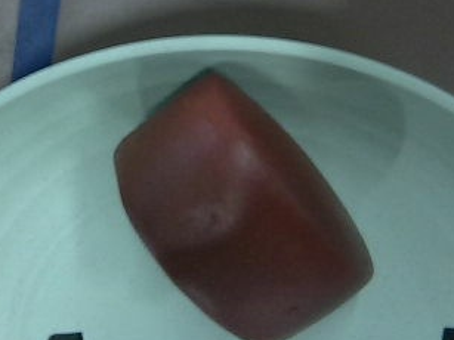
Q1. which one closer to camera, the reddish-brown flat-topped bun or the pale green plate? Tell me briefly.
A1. It's the reddish-brown flat-topped bun.

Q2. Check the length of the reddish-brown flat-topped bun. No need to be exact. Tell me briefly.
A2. Looks like 6 cm.

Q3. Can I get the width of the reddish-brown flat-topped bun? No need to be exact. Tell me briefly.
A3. roughly 4 cm

